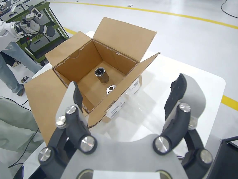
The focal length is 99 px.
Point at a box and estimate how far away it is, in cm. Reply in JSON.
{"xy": [123, 34], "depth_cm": 39.8}
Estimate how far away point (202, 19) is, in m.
1.783
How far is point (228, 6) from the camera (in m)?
1.898
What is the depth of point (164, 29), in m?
1.791
